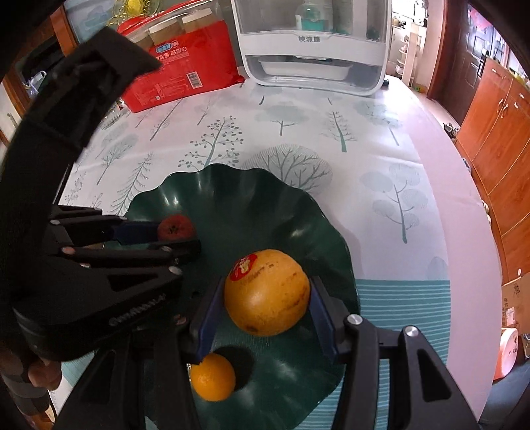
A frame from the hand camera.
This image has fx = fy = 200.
Query: I want to know how far the dark green scalloped plate @ (241, 212) is from the orange fruit @ (265, 287). (Unit: cm) Number only.
Result: 8.8
Query: Which is further off, the dark green scalloped plate @ (241, 212) or the orange fruit @ (265, 287)?
Result: dark green scalloped plate
Query: How far should the jaws open to grab the orange fruit @ (265, 287) (cm)? Number only.
Result: 4.8
